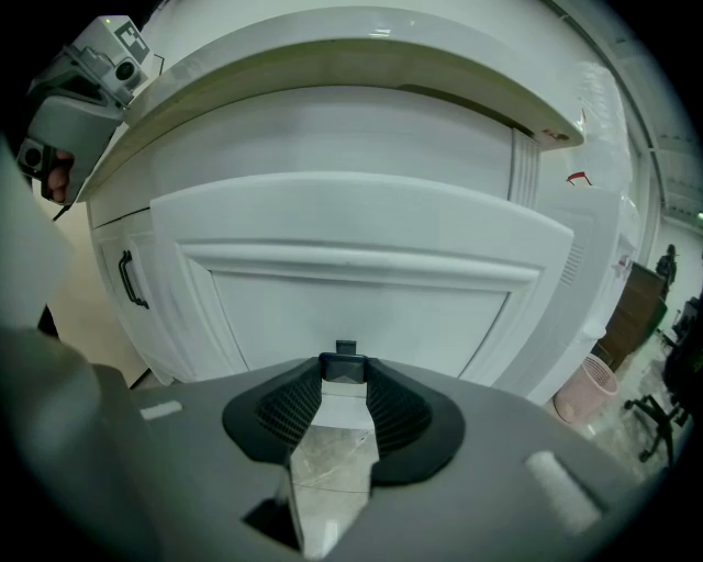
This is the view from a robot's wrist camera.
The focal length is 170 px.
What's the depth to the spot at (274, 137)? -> 0.115 m.
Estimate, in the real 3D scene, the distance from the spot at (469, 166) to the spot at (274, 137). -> 0.180 m.
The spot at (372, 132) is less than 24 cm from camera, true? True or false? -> True.
